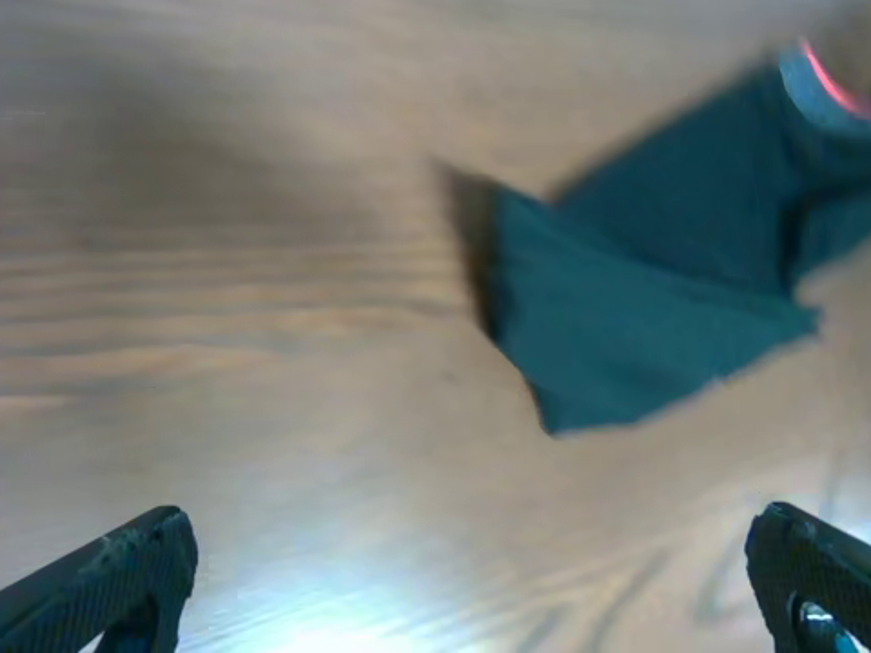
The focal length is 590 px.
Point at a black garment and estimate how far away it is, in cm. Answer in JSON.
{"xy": [648, 271], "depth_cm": 41.1}
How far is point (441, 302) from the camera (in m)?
0.34
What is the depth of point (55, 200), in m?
0.27
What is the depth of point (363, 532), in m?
0.30
